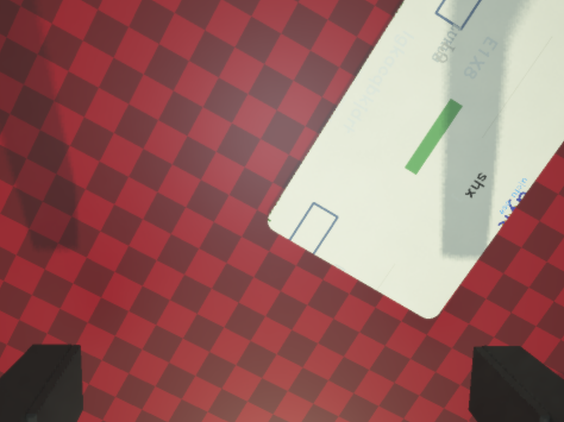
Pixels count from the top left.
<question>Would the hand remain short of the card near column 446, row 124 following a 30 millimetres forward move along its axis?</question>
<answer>No.</answer>
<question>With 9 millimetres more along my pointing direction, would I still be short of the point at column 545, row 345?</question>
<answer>Yes.</answer>
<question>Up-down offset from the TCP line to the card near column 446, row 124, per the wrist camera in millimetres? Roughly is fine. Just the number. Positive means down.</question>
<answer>-59</answer>
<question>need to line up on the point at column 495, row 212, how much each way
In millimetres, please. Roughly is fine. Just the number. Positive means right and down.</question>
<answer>58, -37</answer>
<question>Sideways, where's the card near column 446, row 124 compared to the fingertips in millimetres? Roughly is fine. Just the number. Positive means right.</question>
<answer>43</answer>
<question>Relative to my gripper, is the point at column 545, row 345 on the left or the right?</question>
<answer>right</answer>
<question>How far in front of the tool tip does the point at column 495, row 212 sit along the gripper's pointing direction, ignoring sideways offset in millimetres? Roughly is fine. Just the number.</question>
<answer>17</answer>
